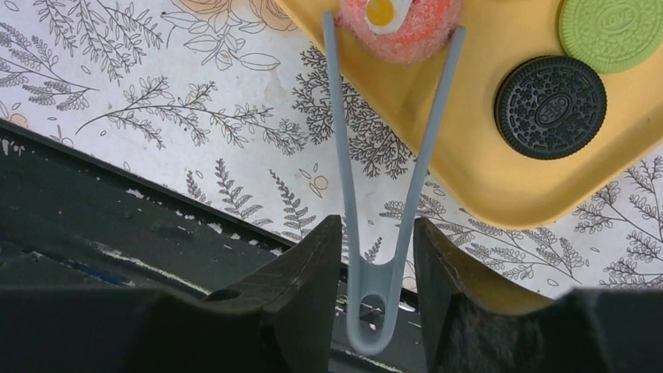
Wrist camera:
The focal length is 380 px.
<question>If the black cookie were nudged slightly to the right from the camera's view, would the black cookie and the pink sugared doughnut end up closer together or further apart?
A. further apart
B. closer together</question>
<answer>A.</answer>
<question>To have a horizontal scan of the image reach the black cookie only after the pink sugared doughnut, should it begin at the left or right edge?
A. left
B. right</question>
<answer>A.</answer>
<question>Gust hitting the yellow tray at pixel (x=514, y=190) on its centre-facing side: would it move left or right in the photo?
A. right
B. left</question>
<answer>A.</answer>
